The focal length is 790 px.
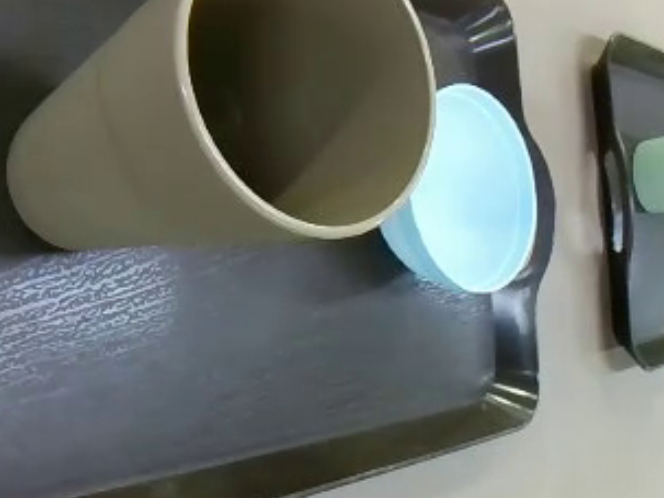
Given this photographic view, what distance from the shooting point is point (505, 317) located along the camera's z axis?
509 mm

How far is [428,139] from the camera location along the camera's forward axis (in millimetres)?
228

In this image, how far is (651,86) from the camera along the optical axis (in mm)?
712

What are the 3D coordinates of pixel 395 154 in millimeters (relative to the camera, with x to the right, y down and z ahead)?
(19, -28, 235)

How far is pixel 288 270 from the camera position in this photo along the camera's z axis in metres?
0.401

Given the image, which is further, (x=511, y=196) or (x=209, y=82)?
(x=511, y=196)

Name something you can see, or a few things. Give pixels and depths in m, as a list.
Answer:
- tan cup (237, 95): 0.289 m

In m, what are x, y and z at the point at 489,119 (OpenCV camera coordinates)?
(0.087, -0.074, 0.438)

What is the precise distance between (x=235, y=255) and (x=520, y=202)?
174mm

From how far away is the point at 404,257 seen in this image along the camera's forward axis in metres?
0.408

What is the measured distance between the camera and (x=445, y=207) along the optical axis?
409mm

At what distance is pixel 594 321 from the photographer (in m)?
0.610

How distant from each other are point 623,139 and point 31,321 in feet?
1.733

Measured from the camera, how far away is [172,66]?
0.581ft

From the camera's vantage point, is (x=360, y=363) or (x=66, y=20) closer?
(x=66, y=20)

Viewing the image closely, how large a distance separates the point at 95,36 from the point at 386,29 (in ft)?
0.528

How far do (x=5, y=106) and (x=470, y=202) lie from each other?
243 millimetres

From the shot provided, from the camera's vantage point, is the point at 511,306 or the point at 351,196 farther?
the point at 511,306
